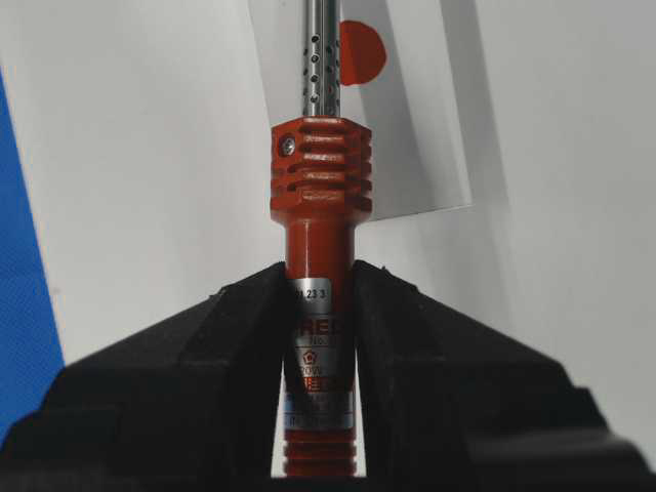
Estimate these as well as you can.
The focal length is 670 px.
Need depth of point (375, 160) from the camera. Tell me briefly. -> 19.5cm from the camera.
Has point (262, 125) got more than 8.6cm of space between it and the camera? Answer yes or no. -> Yes.
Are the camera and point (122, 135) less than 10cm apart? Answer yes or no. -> No.
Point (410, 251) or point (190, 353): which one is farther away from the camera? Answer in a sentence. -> Point (410, 251) is farther.
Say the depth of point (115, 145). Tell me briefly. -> Maybe 21.7cm.
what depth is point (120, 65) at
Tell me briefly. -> 21.6cm from the camera.
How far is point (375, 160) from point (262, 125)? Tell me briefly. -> Looks like 4.2cm.
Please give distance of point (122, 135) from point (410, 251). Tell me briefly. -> Close to 10.1cm.
